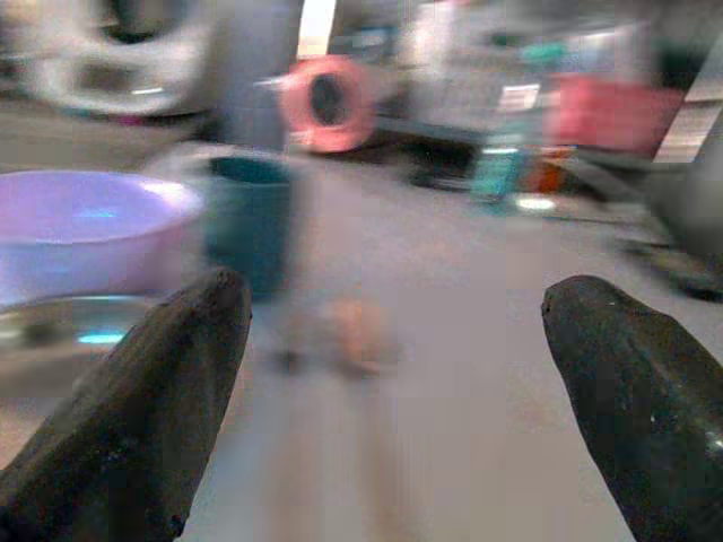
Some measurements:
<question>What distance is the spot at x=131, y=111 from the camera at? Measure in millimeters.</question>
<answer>779mm</answer>
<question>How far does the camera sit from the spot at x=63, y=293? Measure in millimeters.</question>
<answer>250mm</answer>
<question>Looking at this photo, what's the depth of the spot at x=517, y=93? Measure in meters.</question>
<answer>0.568m</answer>
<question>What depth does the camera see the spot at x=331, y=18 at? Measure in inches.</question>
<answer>28.0in</answer>
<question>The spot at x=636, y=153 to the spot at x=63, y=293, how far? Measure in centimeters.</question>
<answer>92.2cm</answer>
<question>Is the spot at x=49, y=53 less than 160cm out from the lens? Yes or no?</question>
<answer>yes</answer>
